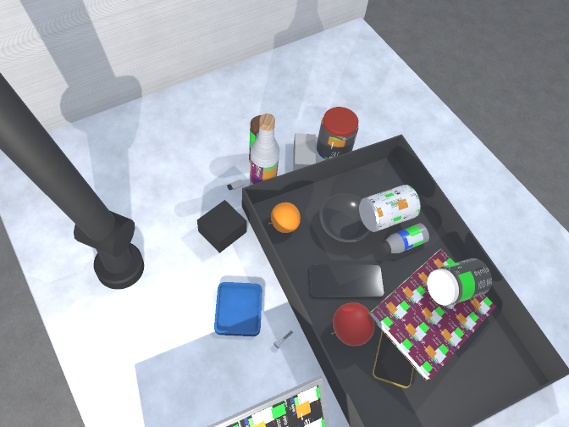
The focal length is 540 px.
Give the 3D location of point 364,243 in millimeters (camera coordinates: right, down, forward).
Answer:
(174, 65, 1183)

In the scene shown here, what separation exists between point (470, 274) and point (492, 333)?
0.170m

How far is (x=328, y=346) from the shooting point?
41.64 inches

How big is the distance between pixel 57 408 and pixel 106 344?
2.455 feet

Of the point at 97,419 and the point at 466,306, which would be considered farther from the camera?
the point at 466,306

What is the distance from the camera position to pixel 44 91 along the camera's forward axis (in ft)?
3.898

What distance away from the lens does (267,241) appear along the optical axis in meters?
1.101

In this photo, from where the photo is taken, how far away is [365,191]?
125.6 cm

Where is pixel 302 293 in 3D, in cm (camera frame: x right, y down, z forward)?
(3.7, 16.4, 111.1)

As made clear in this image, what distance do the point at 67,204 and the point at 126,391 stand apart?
39.1cm

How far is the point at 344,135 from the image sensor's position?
1209mm

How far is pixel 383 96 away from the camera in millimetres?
1421

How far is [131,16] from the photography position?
115.9 centimetres

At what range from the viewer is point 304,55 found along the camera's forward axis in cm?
147.8

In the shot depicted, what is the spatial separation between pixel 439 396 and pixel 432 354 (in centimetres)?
9.1

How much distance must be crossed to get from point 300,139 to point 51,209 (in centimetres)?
57.4

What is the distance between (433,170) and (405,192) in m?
0.214

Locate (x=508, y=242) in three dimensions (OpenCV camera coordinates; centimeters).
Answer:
(50.1, 6.5, 121.6)

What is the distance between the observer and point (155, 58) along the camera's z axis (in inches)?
50.57
